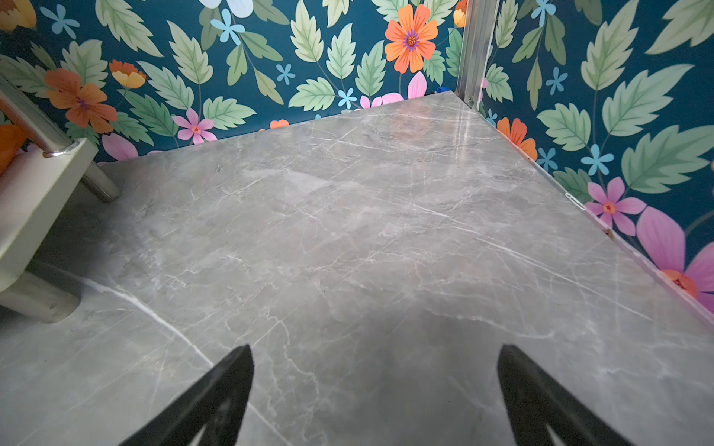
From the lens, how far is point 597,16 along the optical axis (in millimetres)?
246

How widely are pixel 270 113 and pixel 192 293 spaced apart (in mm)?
308

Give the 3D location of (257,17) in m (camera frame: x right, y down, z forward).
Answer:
(-0.160, -0.255, 0.341)

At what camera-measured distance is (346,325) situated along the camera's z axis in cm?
18.3

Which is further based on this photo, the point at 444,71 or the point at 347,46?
the point at 444,71

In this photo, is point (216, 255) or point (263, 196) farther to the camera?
point (263, 196)

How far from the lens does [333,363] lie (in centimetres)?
16.7

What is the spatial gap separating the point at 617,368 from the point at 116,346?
0.346 meters

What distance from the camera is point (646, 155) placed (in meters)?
0.232

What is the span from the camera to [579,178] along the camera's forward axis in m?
0.304

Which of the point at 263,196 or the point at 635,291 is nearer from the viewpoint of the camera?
the point at 635,291

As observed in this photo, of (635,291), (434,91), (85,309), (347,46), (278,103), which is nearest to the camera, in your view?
(635,291)

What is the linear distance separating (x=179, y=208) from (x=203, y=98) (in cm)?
19.4

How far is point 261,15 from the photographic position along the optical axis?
13.44 inches

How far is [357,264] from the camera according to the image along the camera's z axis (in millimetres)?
217

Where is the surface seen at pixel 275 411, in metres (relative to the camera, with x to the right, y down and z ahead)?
(-0.060, 0.113, 0.153)

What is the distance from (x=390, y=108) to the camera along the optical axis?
40.5 cm

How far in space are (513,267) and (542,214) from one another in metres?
0.069

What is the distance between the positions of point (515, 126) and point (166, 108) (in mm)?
544

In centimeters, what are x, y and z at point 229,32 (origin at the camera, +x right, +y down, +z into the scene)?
(-20.0, -23.8, 34.5)

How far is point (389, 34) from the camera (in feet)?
1.269

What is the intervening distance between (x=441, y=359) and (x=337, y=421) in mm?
72

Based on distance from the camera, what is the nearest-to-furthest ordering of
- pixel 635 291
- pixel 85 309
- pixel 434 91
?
pixel 635 291 < pixel 85 309 < pixel 434 91
